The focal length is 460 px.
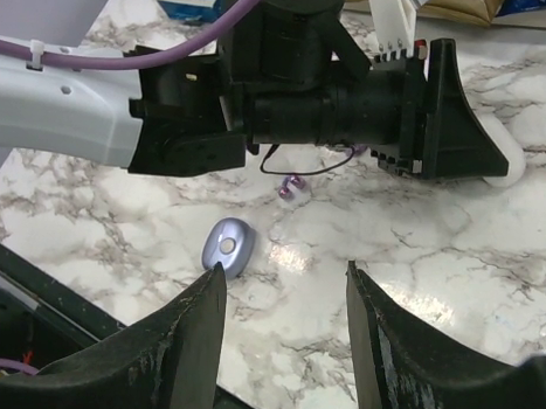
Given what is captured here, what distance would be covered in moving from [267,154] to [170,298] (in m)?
0.19

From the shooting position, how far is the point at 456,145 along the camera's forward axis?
0.34 meters

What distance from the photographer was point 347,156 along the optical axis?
18.46 inches

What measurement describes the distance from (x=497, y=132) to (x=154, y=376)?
14.60 inches

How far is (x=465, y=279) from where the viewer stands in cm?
36.9

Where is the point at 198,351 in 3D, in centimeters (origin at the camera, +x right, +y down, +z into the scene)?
(-1.8, 3.6, 11.2)

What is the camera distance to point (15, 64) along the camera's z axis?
0.850 ft

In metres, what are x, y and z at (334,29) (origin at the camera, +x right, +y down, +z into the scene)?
(0.036, -0.101, 0.267)

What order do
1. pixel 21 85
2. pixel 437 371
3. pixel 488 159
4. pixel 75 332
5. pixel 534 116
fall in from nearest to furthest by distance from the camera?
pixel 437 371, pixel 21 85, pixel 488 159, pixel 534 116, pixel 75 332

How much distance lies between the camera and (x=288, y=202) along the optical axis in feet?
1.57

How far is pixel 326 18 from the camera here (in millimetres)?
257

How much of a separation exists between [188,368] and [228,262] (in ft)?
1.15

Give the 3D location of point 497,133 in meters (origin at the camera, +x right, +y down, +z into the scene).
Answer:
(0.188, -0.059, 0.373)

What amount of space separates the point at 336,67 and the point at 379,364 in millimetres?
259

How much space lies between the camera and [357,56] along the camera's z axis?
295 mm

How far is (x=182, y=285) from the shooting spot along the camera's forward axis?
0.49 m

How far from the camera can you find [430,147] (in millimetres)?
323

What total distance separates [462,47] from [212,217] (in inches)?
12.55

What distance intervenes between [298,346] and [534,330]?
19.5 cm

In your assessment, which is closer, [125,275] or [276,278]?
[276,278]

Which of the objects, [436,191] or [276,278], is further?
[276,278]

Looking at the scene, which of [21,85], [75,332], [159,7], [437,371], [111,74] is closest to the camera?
[437,371]

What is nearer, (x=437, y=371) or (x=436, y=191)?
(x=437, y=371)
